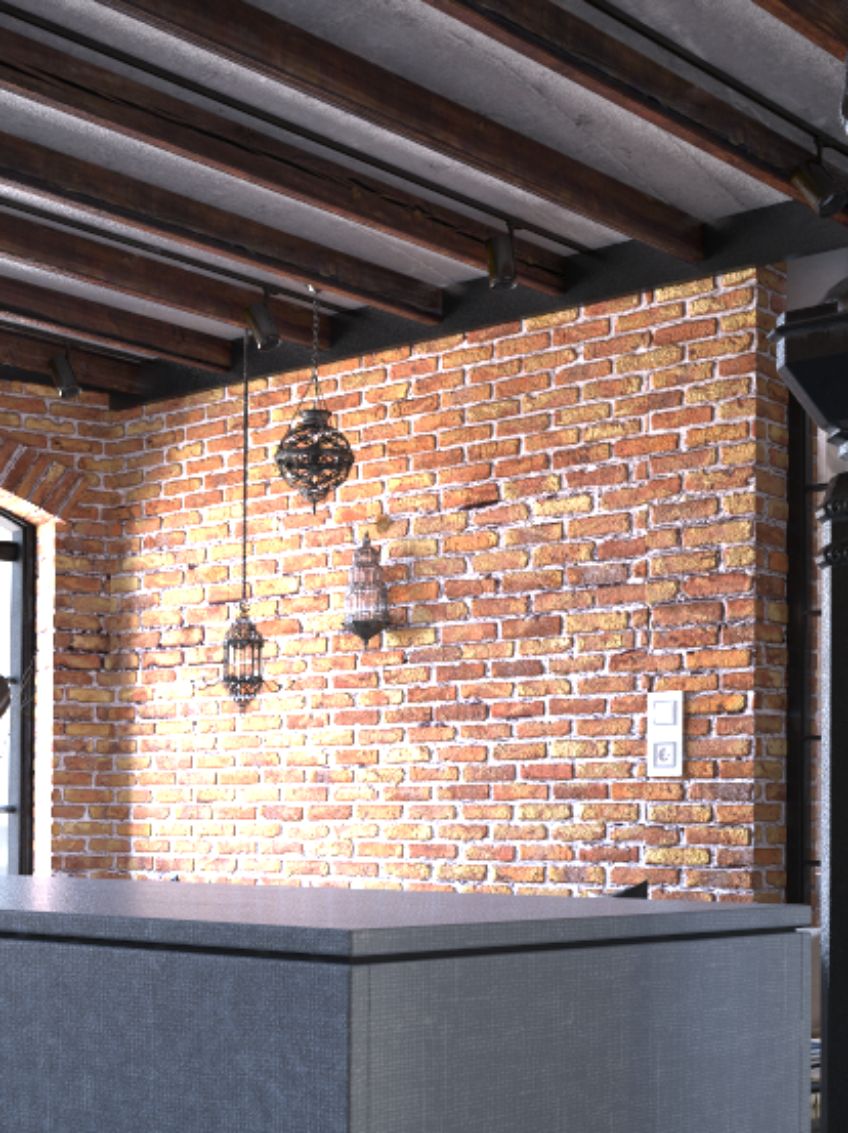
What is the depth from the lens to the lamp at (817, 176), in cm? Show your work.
Opposite edges: (802, 160), (836, 214)
Actual span across the line of sight ≈ 16.8 cm
Apparent span = sqrt((836 - 802)^2 + (214 - 160)^2) = 64 px
Focal length ≈ 1820 px
Depth = focal length * actual span / apparent span = 1820 * 16.8 / 64 = 477.8 cm
